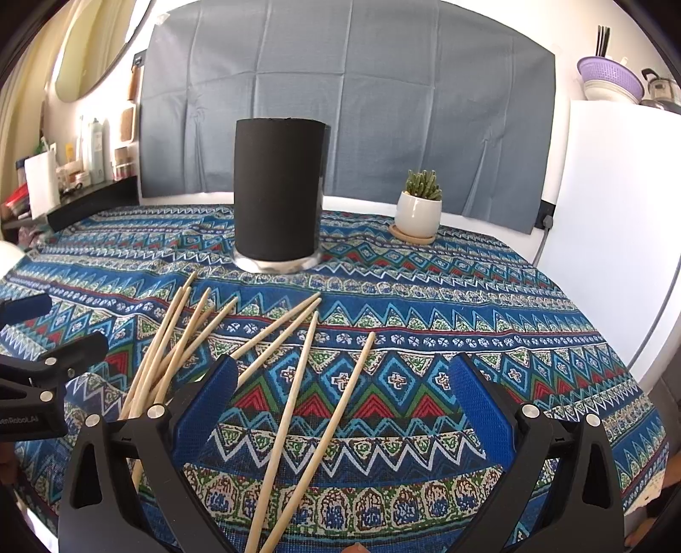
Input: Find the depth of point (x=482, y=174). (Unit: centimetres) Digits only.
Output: 55.4
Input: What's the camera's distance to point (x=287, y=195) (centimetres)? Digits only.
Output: 24.7
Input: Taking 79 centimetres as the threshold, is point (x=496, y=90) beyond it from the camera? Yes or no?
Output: No.
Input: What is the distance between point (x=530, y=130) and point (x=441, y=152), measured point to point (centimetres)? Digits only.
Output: 29.7
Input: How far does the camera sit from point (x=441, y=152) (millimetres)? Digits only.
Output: 536
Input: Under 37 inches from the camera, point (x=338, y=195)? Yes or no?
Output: Yes.
